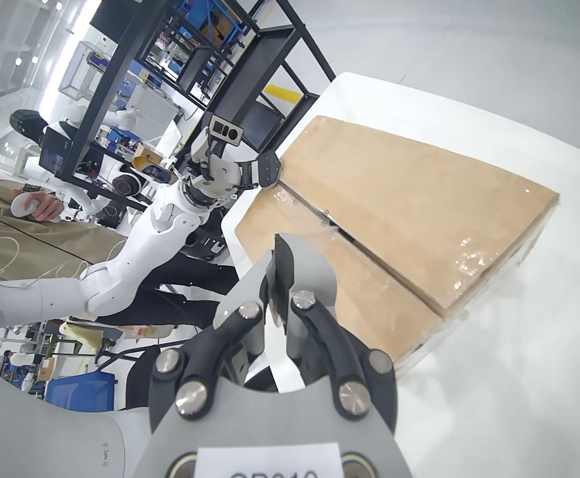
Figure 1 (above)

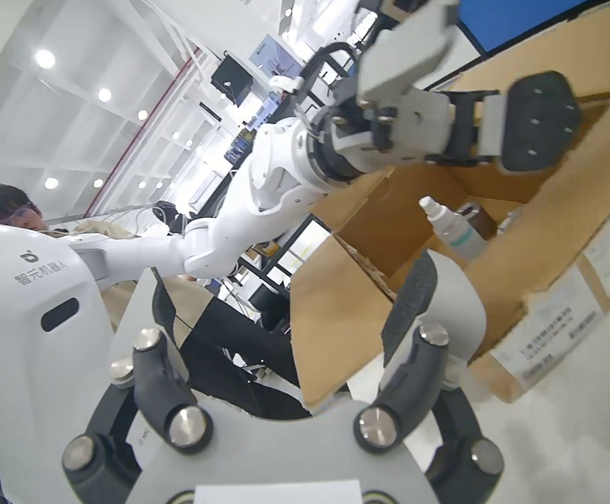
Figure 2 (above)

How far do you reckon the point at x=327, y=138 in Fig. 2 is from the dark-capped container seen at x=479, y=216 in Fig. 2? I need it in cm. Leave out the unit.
28.4
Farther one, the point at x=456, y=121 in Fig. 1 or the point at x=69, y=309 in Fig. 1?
point at x=69, y=309 in Fig. 1
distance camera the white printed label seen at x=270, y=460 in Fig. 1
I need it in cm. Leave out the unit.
4.8
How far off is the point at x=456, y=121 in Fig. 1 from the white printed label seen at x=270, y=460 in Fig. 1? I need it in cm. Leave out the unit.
49.9
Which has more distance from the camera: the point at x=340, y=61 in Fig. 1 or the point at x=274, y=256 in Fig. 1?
point at x=340, y=61 in Fig. 1
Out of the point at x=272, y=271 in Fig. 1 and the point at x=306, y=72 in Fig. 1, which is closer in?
point at x=272, y=271 in Fig. 1
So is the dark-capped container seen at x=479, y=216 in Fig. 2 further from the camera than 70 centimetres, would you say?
no
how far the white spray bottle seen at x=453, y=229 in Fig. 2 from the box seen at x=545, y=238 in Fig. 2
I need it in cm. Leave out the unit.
15.3
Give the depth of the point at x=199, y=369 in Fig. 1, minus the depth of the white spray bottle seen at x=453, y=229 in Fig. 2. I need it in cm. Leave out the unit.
-26.5
